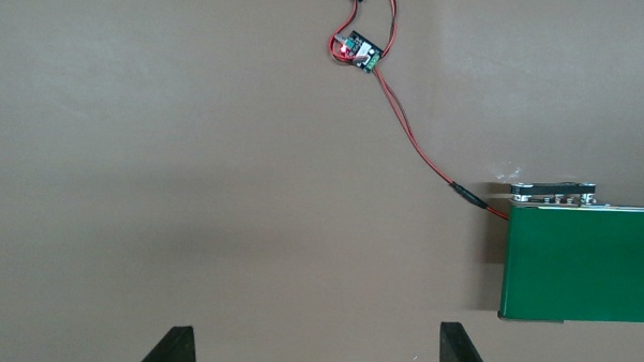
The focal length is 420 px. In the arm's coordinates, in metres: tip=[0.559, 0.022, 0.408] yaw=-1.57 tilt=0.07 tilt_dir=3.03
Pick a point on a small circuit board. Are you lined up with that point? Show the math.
Small circuit board: pixel (365, 54)
Where the gripper would land: (341, 174)
Offset right in the picture ≈ 0.035 m
Offset up in the picture ≈ 0.160 m
Picture right, in the arm's axes = (cos(yaw), sin(yaw)) = (cos(-1.57), sin(-1.57)) = (0.001, -1.000)
Picture up, in the arm's axes = (-sin(yaw), cos(yaw)) = (1.000, 0.001)
Move = offset right × picture right + offset up × picture up = 0.035 × (0.001, -1.000) + 0.160 × (1.000, 0.001) = (0.160, -0.035) m
Goal = tip + move = (0.559, 0.022) + (0.160, -0.035) = (0.719, -0.013) m
Length of the move = √(0.160² + (-0.035)²) = 0.164 m
Lined up (within 0.02 m)? 0.164 ≥ 0.02, so no
